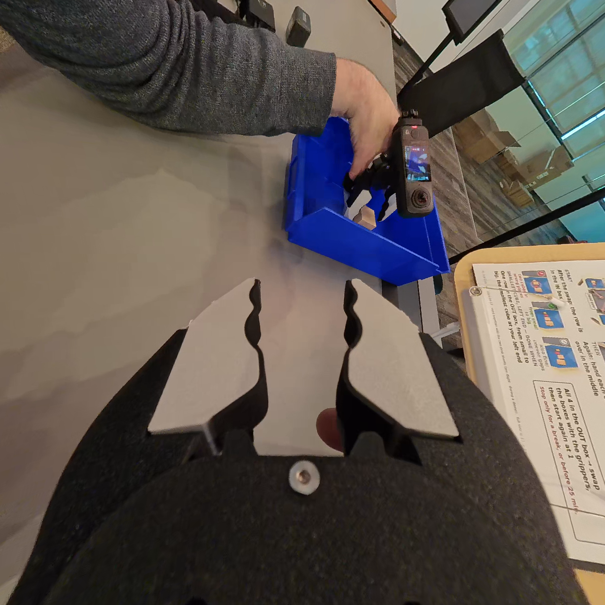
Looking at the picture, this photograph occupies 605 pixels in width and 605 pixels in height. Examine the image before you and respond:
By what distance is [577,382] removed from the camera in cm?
25.2

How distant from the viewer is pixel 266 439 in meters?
0.290

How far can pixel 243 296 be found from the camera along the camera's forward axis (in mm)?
109

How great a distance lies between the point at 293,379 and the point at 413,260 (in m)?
0.275

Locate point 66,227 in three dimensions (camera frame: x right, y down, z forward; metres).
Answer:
(-0.234, -0.074, 0.252)

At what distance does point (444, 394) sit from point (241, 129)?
393 millimetres

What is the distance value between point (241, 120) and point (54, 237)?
24.9 centimetres

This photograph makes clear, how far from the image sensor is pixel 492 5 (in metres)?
1.127

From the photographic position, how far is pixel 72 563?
4.0 cm

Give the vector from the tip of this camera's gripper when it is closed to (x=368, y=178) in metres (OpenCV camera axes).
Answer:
(0.097, -0.174, 0.234)

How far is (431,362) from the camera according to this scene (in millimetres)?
80

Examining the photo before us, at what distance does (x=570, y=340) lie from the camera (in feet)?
0.881

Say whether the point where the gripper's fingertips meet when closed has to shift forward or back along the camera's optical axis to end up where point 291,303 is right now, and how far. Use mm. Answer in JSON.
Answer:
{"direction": "forward", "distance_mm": 227}

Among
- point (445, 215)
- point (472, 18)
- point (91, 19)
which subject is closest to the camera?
point (91, 19)

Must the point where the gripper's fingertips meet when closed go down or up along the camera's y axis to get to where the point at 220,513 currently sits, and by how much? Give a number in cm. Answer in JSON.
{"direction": "down", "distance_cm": 4.7}

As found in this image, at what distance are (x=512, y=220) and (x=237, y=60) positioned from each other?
5181 mm

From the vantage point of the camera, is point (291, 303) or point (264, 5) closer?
point (291, 303)

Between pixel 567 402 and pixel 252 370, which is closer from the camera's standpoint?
pixel 252 370

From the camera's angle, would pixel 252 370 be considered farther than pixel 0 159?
No

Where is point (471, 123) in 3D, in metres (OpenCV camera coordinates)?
(2.581, -2.730, 3.875)

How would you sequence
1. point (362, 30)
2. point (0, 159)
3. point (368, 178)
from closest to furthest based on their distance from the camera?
1. point (0, 159)
2. point (368, 178)
3. point (362, 30)

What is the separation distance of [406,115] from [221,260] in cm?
30.9

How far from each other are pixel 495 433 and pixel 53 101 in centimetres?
46.7

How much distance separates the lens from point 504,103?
4.063 metres

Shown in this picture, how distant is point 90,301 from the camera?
24.3 cm

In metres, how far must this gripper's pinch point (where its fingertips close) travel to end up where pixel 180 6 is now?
0.349

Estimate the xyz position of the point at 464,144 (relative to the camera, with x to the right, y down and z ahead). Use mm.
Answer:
(2511, -2453, 3931)
